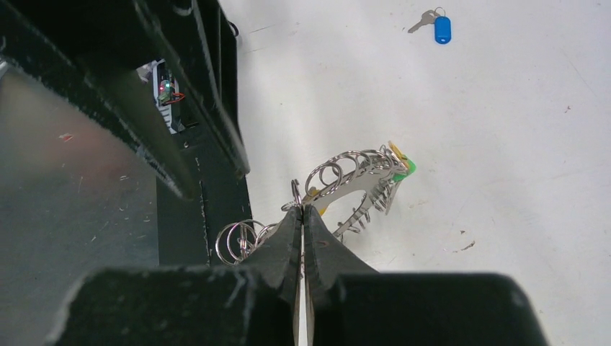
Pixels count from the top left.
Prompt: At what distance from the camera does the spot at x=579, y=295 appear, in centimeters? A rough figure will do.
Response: 30 cm

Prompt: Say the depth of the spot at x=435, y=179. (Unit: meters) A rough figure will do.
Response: 0.37 m

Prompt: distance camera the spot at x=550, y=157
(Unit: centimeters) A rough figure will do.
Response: 35 cm

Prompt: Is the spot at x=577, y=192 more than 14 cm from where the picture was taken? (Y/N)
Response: Y

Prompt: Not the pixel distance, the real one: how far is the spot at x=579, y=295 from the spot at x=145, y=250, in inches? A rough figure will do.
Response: 19 in

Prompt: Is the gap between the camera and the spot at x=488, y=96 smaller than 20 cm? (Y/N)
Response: N

